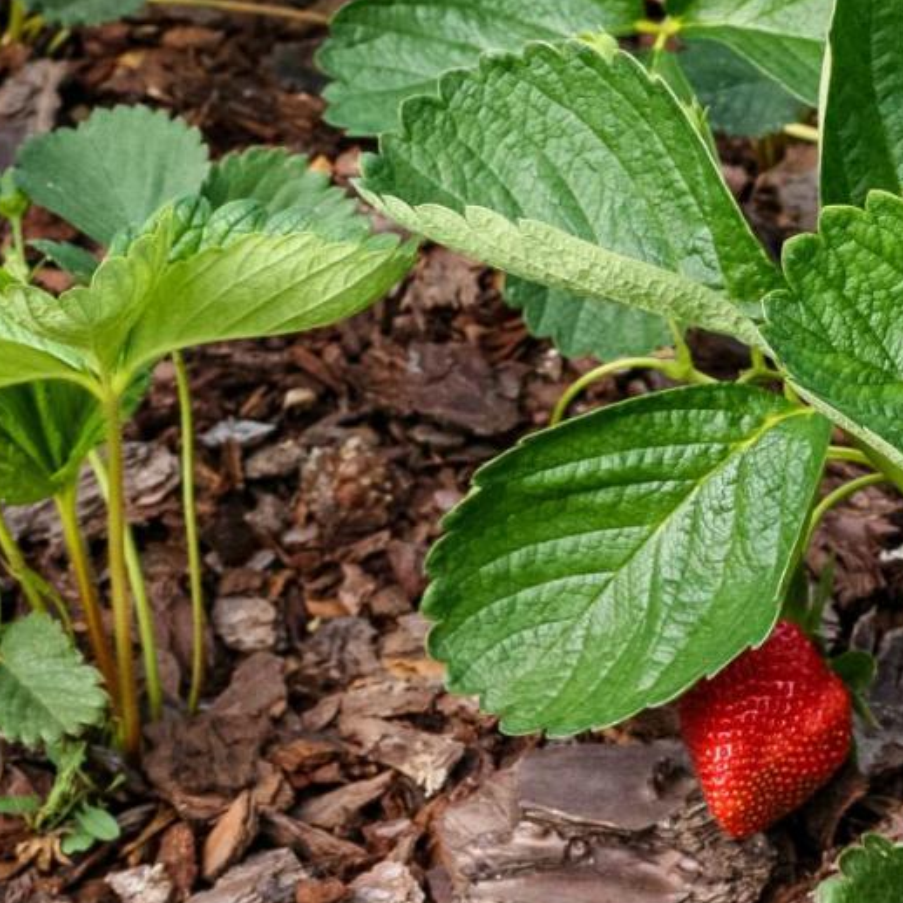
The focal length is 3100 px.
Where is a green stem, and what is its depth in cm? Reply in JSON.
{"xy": [194, 532], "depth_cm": 61.0}
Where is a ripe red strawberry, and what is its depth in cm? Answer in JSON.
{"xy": [766, 731], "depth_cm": 55.7}
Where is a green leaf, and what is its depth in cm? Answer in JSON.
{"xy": [581, 192], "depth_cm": 52.2}
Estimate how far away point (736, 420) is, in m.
0.508
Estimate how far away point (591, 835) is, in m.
0.584
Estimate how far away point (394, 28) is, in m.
0.622
